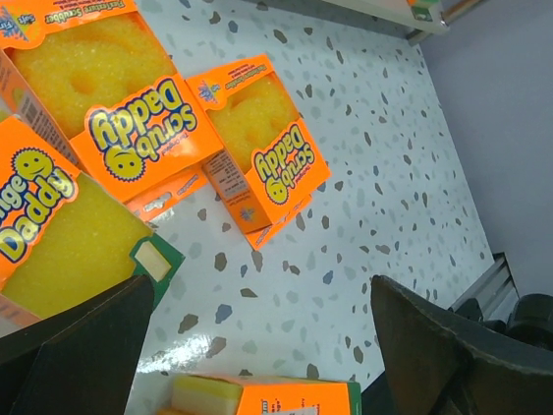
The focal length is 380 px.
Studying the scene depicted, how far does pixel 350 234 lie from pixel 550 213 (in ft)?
1.506

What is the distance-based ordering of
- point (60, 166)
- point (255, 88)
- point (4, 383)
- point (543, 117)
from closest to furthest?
point (4, 383), point (60, 166), point (255, 88), point (543, 117)

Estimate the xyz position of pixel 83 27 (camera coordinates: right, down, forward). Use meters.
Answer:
(-0.124, -0.116, 0.250)

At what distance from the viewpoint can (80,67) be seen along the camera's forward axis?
0.790ft

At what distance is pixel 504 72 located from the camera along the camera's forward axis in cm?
67.5

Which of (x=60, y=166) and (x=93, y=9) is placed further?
(x=93, y=9)

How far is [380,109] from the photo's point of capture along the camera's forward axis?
1.863 feet

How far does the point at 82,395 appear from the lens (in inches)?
3.66

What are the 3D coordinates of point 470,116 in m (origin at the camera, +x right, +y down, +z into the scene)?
(0.370, -0.173, 0.727)

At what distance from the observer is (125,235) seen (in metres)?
0.207

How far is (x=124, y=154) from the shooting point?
9.63 inches

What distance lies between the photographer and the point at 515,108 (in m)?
0.673

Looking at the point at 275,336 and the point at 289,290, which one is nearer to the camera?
the point at 275,336

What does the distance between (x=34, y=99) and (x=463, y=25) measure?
2.422 feet

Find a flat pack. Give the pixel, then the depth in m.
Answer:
(40, 236), 0.179 m

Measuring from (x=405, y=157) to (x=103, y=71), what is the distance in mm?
452

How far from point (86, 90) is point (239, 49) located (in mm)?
202

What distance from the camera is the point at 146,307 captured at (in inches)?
5.55
